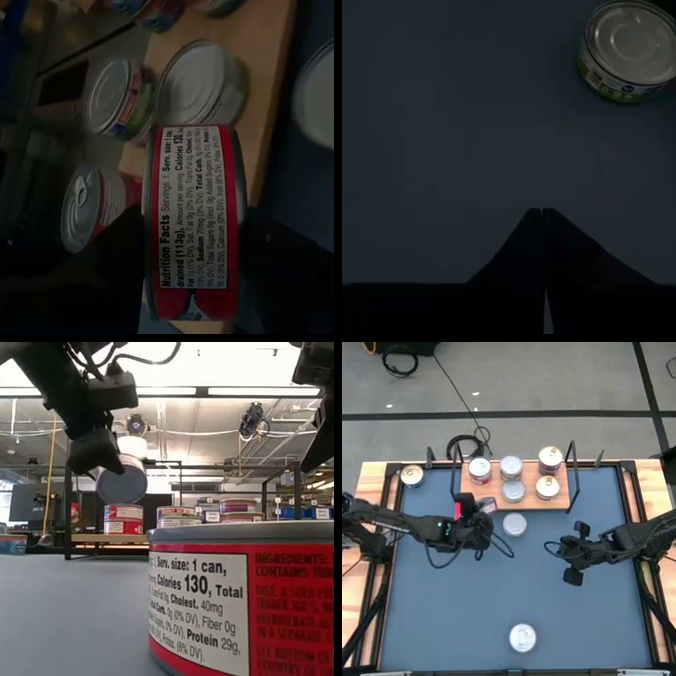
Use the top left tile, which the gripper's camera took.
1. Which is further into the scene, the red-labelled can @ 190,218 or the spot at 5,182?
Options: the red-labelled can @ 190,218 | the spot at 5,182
the spot at 5,182
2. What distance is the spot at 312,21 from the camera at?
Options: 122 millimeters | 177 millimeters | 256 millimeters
256 millimeters
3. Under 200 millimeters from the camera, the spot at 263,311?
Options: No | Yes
Yes
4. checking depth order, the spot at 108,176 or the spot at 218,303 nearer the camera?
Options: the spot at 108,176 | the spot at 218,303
the spot at 218,303
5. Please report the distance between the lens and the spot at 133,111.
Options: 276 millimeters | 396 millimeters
276 millimeters
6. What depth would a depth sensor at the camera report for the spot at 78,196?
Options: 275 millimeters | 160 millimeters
275 millimeters
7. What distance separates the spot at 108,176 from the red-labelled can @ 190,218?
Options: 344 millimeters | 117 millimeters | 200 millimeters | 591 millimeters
200 millimeters
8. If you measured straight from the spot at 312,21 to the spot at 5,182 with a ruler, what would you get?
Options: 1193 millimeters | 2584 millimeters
2584 millimeters
